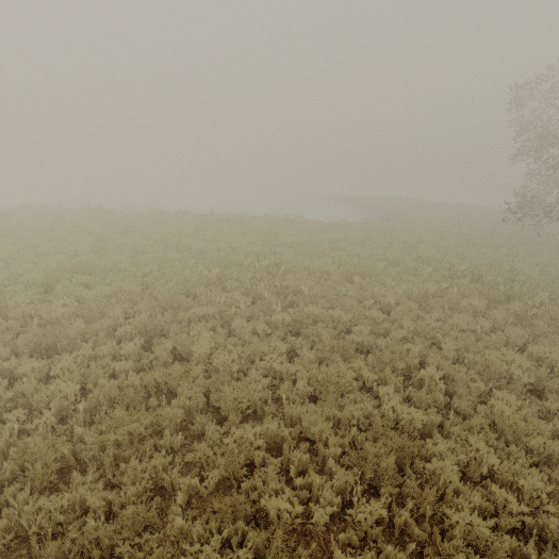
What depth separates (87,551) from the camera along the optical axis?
13.4ft

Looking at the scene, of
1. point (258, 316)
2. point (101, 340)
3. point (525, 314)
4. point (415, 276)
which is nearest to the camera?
point (101, 340)

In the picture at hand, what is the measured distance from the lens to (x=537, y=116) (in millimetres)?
23603

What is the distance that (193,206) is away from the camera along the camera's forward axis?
93.5 ft

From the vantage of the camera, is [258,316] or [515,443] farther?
[258,316]

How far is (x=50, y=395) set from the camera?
635 cm

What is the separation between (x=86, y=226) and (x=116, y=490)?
1498 centimetres

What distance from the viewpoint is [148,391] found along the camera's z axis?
7.12 m

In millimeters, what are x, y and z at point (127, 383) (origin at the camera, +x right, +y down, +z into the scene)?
(-3056, 2098, 6983)

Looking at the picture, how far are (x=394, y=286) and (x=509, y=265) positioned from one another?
25.6 ft

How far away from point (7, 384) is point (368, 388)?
7.52m

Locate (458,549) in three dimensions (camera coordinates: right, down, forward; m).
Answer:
(2.31, 3.48, 4.34)

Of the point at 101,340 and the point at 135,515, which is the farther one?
the point at 101,340

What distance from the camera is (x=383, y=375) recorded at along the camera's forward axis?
7.71 metres

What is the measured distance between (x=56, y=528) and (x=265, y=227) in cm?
1816

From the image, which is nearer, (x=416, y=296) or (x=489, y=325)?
(x=489, y=325)

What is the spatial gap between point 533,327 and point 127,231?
17391 millimetres

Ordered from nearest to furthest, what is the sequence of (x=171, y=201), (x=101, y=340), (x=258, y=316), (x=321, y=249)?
(x=101, y=340), (x=258, y=316), (x=321, y=249), (x=171, y=201)

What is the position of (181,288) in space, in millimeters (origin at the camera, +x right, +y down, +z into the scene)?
(-3254, 275, 11509)

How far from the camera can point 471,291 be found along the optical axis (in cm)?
1203
